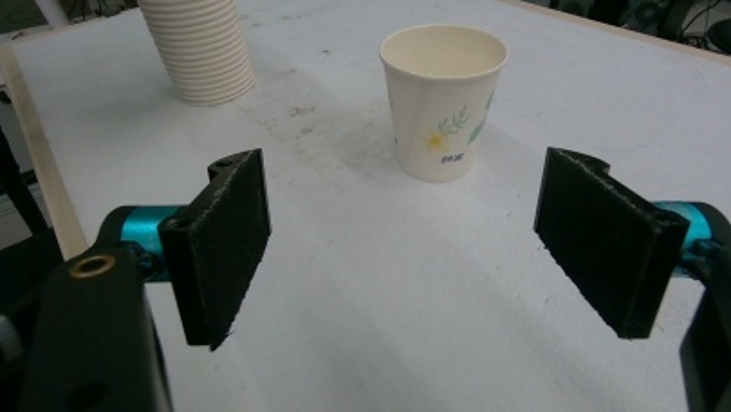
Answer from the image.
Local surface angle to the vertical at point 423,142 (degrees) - 6°
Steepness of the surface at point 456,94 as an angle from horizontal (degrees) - 81°
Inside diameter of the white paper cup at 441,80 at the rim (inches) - 2.5 inches
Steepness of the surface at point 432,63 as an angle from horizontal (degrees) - 73°
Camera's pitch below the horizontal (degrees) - 46°
